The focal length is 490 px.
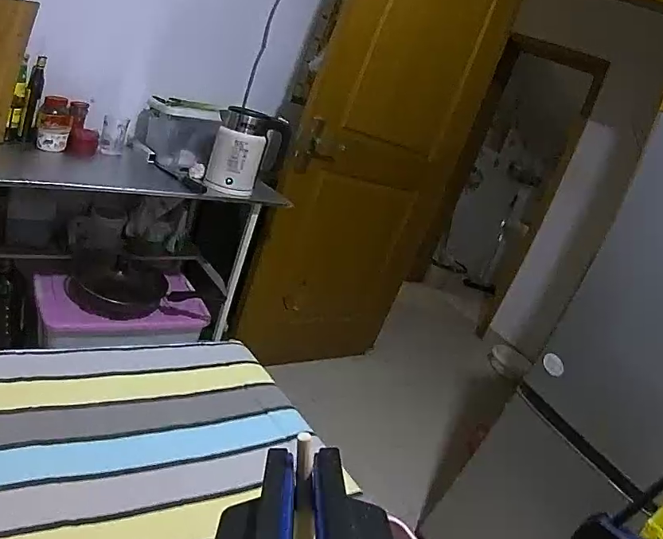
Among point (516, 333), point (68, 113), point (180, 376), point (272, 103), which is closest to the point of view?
point (180, 376)

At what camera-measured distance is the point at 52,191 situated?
4.372 feet

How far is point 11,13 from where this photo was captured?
105.6 centimetres

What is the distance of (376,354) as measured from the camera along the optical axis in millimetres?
2383

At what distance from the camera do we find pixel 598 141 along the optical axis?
2606 mm

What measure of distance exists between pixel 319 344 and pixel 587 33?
8.484ft

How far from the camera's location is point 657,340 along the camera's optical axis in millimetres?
907

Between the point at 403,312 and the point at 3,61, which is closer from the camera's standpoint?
the point at 3,61

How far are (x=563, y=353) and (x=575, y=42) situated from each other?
99.30 inches

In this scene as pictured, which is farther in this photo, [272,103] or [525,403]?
[272,103]

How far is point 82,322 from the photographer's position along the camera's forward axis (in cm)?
123.2

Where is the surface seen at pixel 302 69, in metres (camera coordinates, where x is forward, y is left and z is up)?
(1.808, 0.103, 0.788)

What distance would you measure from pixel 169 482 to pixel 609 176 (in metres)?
2.906

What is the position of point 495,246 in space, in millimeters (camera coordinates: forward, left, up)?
(4060, -1409, 223)

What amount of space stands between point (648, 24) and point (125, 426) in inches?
129.40

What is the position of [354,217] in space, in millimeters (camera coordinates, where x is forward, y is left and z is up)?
(1847, -87, 196)

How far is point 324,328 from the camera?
2067 mm

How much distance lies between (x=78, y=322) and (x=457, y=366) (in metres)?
2.002

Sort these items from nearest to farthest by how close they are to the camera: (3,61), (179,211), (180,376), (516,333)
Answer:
(180,376)
(3,61)
(179,211)
(516,333)

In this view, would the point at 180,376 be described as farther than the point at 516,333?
No

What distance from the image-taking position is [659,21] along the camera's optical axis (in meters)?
2.193

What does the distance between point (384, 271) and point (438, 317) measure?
120.8 cm

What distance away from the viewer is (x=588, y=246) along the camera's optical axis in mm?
2668
